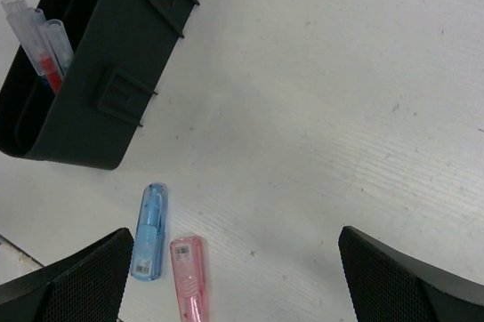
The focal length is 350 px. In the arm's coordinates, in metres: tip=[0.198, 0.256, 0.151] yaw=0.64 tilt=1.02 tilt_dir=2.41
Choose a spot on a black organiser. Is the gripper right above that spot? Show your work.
Black organiser: at (124, 17)
Spot straight below the gripper: (292, 228)
Error right in the image ≈ -0.108 m
Error up in the image ≈ 0.155 m
Image right, in the arm's axes = (cos(yaw), sin(yaw)) = (cos(0.64), sin(0.64)) = (0.802, 0.597)
Image up, in the arm's axes = (-sin(yaw), cos(yaw)) = (-0.597, 0.802)
Move = error right · image right + error up · image up = -0.108 · (0.802, 0.597) + 0.155 · (-0.597, 0.802) = (-0.179, 0.060) m
Goal = tip + move = (0.198, 0.256) + (-0.179, 0.060) = (0.019, 0.316) m
Length of the move = √((-0.179)² + 0.060²) = 0.189 m
Lined up (within 0.02 m)? 0.189 ≥ 0.02, so no
